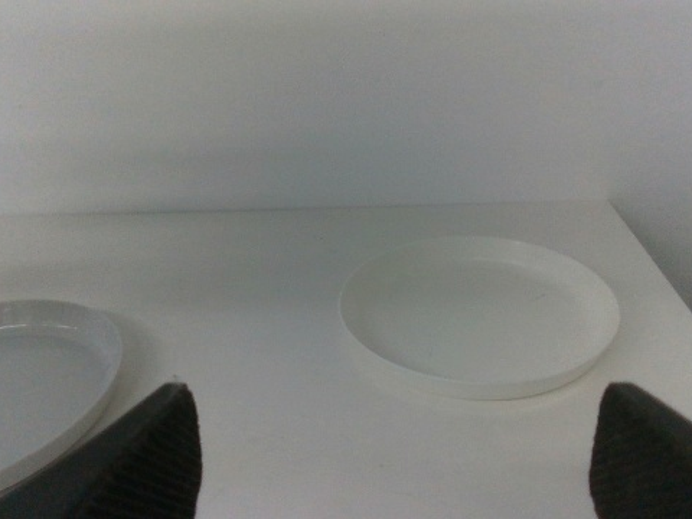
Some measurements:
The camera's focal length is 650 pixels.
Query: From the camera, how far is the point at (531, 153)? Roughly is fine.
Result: approximately 616 millimetres
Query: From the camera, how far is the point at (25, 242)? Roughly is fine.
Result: approximately 610 millimetres
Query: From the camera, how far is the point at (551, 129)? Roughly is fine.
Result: approximately 603 millimetres
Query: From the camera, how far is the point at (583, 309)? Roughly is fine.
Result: approximately 458 millimetres
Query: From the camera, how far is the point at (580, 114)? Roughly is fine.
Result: approximately 594 millimetres
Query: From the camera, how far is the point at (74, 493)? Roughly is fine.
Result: approximately 80 millimetres
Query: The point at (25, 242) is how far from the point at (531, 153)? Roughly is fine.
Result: approximately 478 millimetres
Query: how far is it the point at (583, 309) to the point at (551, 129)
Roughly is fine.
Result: approximately 214 millimetres
